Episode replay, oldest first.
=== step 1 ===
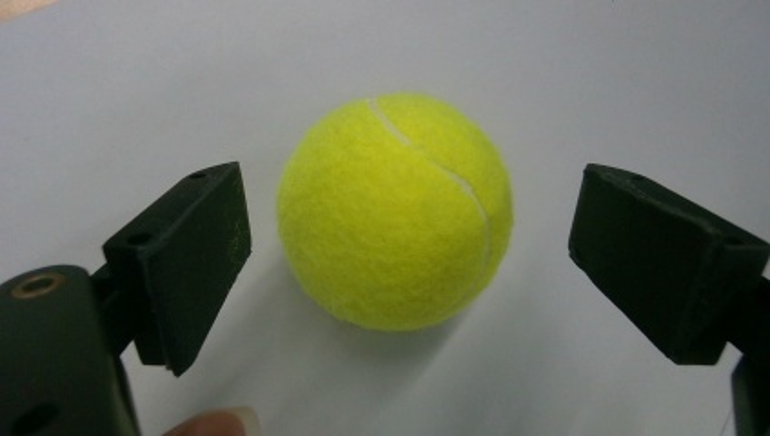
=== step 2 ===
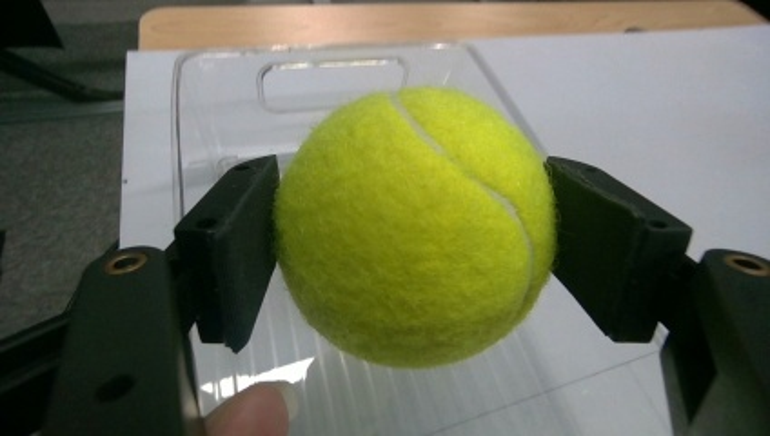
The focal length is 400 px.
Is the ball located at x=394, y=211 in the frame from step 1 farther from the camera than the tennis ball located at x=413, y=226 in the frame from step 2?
yes

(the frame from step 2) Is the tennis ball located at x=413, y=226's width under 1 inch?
no

